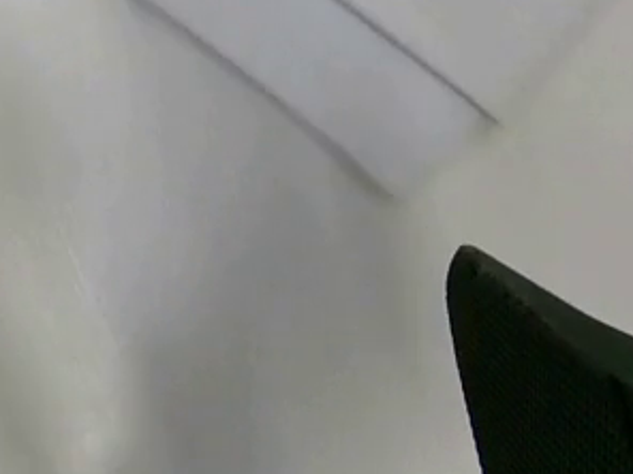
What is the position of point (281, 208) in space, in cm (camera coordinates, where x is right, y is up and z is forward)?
(-1.4, 1.2, 32.5)

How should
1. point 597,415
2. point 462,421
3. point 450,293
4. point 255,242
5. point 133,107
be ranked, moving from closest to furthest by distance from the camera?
point 597,415 → point 450,293 → point 133,107 → point 255,242 → point 462,421

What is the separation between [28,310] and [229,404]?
92 millimetres

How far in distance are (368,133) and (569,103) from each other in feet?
0.246

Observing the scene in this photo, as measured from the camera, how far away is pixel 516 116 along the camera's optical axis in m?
0.317

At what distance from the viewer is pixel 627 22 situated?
0.305 metres

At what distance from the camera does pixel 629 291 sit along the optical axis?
350 millimetres

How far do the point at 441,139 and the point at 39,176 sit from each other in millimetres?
153

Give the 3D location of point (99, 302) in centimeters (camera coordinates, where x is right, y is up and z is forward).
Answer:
(-8.8, -2.6, 33.7)

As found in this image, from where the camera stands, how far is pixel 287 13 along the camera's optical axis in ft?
0.968

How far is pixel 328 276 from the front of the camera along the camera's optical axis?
338 millimetres

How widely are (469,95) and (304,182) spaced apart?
0.069 meters

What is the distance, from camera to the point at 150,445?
0.366 meters

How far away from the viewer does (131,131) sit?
1.013 ft

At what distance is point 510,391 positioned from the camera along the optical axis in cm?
11.8

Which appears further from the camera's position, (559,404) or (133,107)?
(133,107)

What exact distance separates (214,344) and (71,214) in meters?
0.080

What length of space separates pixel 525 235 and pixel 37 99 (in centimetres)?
19.4

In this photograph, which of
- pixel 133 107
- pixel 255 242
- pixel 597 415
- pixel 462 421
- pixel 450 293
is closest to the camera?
pixel 597 415

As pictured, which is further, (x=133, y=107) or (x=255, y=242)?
(x=255, y=242)

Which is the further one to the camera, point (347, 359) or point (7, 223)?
point (347, 359)

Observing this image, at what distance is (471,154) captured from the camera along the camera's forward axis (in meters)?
0.322

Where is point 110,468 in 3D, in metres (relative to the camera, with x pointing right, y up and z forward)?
(-0.090, -0.101, 0.370)
